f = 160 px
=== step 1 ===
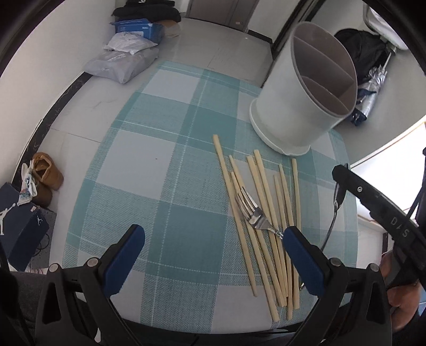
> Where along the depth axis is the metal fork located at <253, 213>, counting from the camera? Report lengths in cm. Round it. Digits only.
17
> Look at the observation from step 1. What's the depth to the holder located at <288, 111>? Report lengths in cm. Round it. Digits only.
16
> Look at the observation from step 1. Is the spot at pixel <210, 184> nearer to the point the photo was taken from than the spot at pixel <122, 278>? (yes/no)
no
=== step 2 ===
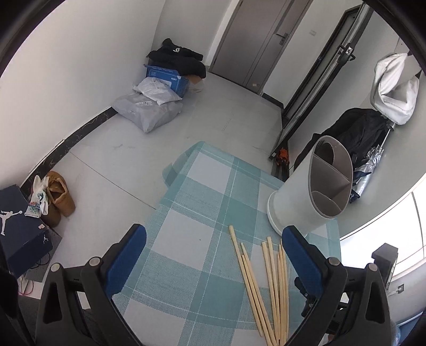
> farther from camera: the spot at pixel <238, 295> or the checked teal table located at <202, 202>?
checked teal table located at <202, 202>
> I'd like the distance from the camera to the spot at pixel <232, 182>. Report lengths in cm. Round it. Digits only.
32
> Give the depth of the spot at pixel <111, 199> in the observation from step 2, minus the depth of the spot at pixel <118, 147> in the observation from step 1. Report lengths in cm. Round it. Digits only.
45
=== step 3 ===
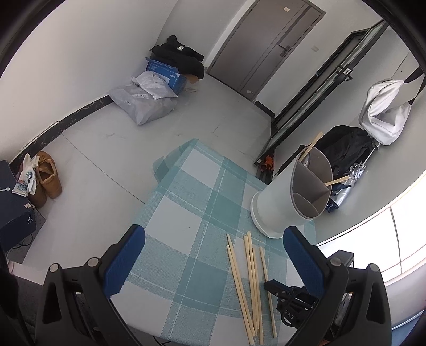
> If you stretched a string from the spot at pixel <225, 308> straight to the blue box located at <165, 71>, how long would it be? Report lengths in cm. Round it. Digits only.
130
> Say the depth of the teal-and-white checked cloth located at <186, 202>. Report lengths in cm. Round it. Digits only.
27
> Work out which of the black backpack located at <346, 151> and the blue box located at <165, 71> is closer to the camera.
black backpack
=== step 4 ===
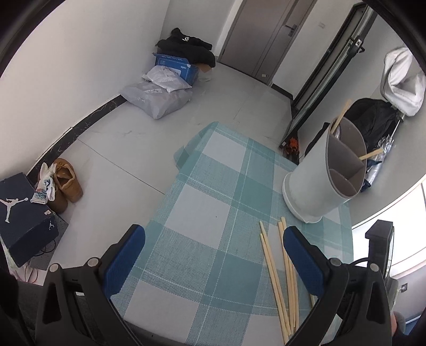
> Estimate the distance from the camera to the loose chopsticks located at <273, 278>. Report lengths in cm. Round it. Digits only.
19
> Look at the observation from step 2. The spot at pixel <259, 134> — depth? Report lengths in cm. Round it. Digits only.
135
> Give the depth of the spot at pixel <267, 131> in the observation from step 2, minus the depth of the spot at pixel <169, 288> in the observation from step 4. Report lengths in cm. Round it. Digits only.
131
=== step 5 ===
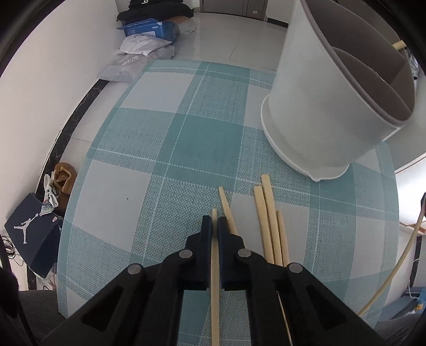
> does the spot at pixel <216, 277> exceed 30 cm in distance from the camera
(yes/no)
no
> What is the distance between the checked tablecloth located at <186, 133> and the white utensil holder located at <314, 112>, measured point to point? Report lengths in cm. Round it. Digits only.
11
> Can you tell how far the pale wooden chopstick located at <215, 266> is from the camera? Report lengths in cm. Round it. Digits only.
11
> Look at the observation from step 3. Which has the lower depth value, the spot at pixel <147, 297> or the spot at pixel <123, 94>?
spot at pixel <147, 297>
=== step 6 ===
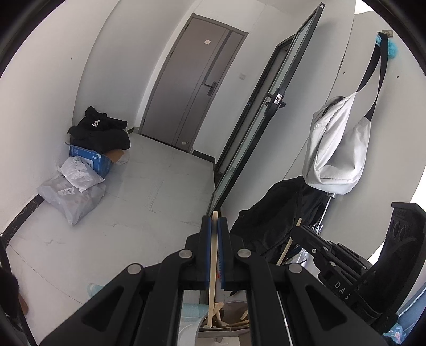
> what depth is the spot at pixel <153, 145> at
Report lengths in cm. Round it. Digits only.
205
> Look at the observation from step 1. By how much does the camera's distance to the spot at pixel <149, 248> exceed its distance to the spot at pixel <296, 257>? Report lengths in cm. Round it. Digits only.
6
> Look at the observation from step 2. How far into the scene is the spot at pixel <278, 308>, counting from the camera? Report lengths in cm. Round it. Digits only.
19
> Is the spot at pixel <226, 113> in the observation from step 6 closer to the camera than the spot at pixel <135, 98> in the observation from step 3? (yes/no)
no
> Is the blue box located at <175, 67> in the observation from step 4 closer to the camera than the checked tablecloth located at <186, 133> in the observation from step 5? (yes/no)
no
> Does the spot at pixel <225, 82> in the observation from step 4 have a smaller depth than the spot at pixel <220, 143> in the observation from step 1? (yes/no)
no
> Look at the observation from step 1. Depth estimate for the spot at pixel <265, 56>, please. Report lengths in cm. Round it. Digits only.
127
